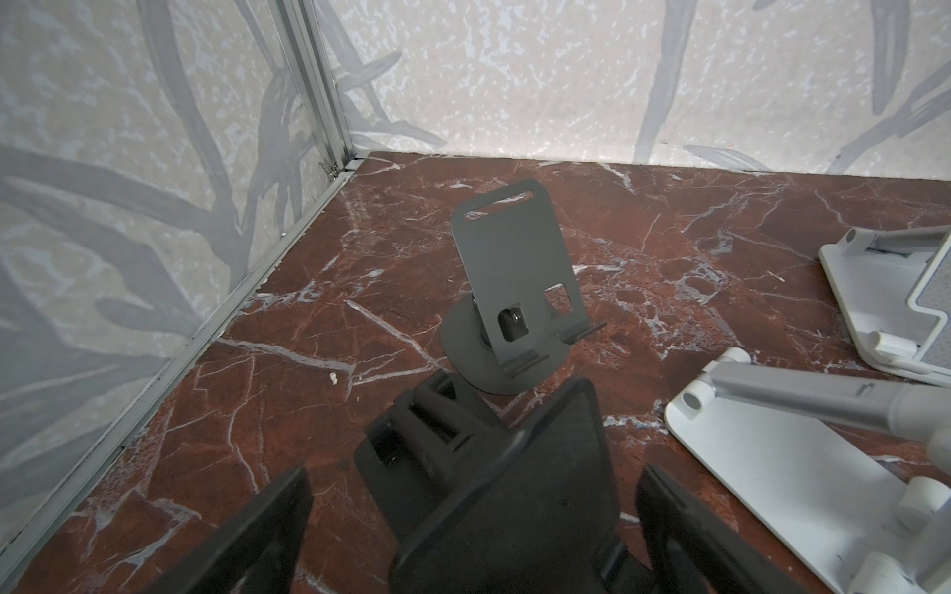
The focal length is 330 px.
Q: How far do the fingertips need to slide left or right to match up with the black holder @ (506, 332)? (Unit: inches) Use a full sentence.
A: The side offset from the fingertips to the black holder @ (506, 332) works out to 0.8 inches right.
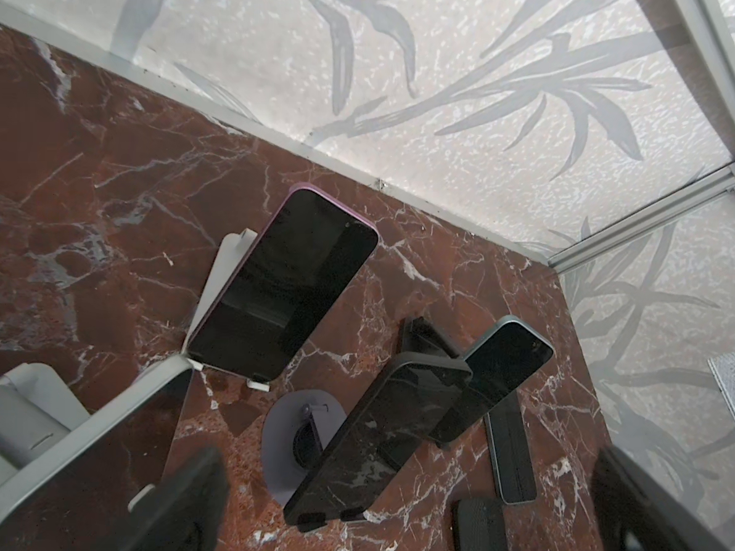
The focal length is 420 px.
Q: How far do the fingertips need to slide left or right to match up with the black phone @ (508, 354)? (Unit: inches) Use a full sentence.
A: The side offset from the fingertips to the black phone @ (508, 354) works out to 3.6 inches right.
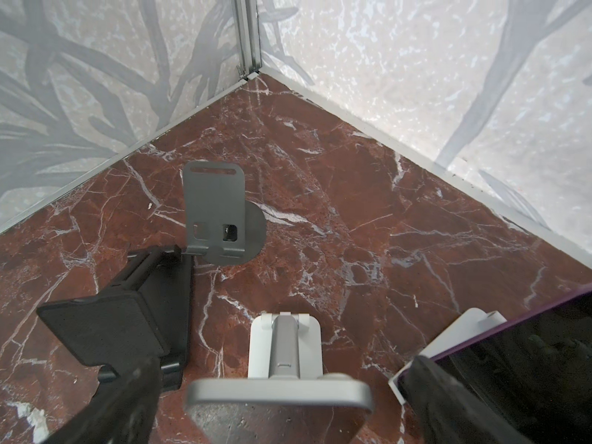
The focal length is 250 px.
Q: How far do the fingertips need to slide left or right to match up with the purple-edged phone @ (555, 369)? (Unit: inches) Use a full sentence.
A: The side offset from the fingertips to the purple-edged phone @ (555, 369) works out to 5.5 inches right.
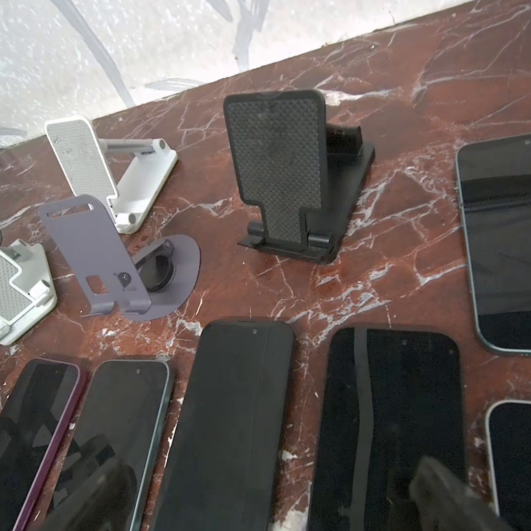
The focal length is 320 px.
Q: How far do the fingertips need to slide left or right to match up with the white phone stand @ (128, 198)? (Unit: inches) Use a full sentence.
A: The side offset from the fingertips to the white phone stand @ (128, 198) works out to 5.8 inches left.
